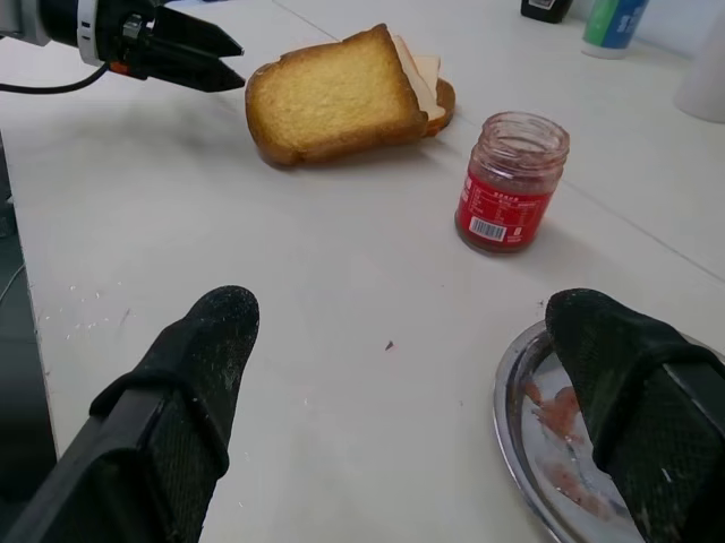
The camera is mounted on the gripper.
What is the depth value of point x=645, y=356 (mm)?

68

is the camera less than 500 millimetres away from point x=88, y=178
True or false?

true

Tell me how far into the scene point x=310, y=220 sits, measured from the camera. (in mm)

332

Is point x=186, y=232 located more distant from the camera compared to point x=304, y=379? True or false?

true

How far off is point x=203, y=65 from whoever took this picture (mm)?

376

